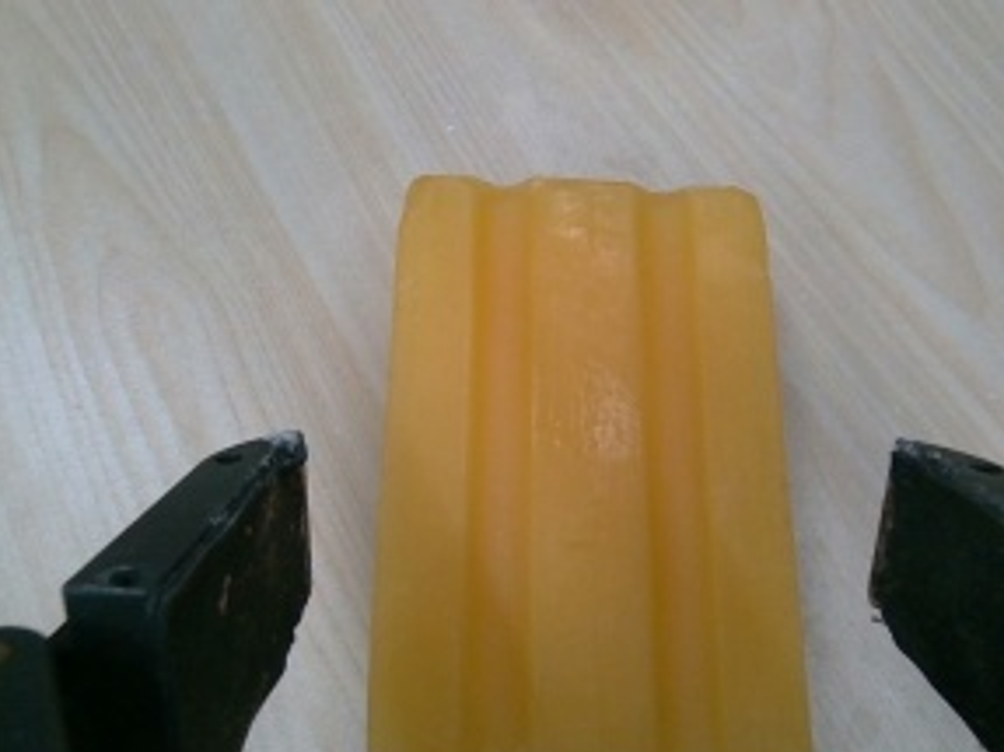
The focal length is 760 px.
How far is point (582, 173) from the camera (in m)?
0.183
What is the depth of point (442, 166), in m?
0.183
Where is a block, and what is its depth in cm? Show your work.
Position in the image: (582, 456)
Opposite edges: (383, 477), (785, 477)
Apparent size = 785 − 383 = 402 px
True size ≈ 7.0 cm
Distance = focal length × true size ÷ apparent size = 760 × 7.0 ÷ 402 = 13.2 cm
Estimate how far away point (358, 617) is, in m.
0.154
